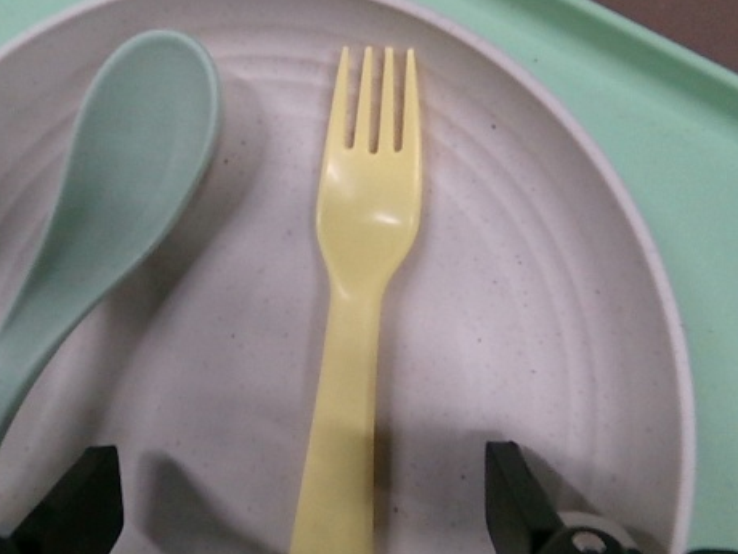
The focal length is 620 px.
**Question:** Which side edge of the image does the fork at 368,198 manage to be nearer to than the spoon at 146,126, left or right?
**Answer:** right

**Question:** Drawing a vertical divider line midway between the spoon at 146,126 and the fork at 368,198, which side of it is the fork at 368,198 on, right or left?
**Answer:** right

